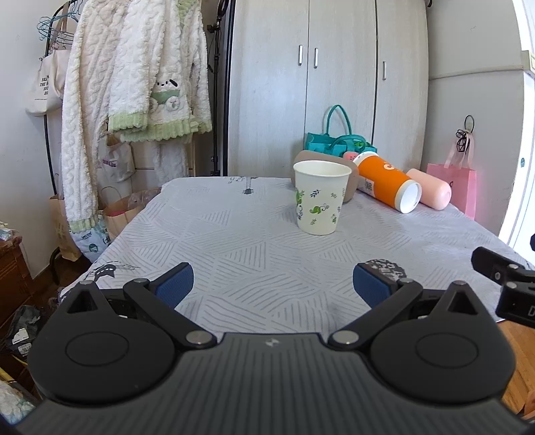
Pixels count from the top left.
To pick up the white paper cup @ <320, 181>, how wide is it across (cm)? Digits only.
5.5

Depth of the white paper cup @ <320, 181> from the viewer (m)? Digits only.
0.266

